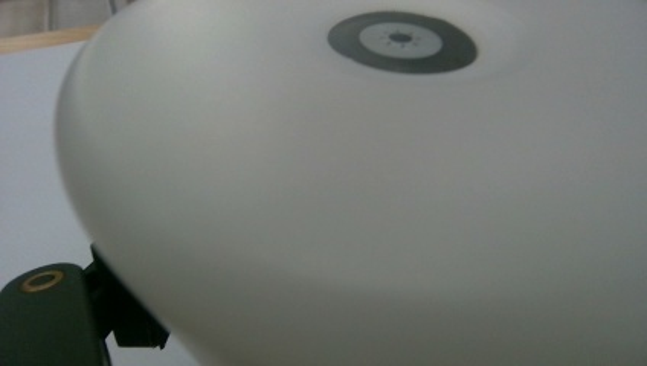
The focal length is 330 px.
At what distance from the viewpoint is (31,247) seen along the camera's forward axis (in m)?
0.161

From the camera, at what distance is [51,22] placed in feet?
6.170

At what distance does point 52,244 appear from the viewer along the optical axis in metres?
0.162

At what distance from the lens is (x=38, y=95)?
24.7cm

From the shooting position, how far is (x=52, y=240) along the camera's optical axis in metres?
0.164

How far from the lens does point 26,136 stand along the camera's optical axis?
0.708ft

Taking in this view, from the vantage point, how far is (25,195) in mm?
182

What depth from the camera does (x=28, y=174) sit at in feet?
0.634

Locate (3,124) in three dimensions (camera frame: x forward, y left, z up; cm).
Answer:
(22.4, 21.7, 4.0)

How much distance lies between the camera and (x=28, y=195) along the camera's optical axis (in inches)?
7.17
